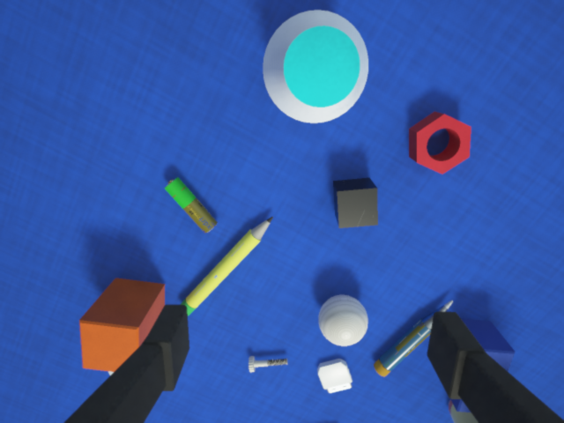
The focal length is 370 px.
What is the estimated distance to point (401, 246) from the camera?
12.84 inches

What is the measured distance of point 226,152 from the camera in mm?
301

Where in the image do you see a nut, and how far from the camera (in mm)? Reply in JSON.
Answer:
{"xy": [451, 151], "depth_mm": 285}

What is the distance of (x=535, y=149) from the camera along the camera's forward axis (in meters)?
0.29

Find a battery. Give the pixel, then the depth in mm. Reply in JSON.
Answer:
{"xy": [190, 204], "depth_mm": 303}

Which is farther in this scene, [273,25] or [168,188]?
[168,188]

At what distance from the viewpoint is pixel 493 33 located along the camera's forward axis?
26.7 cm

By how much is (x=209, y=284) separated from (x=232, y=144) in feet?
0.40

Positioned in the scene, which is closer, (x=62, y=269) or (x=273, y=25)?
(x=273, y=25)

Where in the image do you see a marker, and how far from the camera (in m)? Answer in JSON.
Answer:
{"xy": [226, 266], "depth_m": 0.323}

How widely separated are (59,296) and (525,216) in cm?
42.2

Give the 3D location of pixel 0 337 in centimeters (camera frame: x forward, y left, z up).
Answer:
(37.2, 27.9, -12.5)

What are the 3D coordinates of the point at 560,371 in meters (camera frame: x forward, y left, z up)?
(0.368, -0.273, -0.157)

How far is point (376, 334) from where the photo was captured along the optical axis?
0.36 m

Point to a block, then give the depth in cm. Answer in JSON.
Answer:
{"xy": [355, 203], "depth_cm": 28.2}

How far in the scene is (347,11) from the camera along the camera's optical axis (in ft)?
0.87

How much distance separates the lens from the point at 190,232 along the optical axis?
327 millimetres

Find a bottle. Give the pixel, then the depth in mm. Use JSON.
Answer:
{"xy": [315, 66], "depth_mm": 147}

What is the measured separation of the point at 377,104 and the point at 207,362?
0.952 feet

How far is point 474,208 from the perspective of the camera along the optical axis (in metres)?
0.31

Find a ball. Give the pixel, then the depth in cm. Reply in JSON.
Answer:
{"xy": [343, 320], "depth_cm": 30.8}

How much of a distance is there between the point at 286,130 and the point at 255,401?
0.28 m

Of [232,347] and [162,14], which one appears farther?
[232,347]
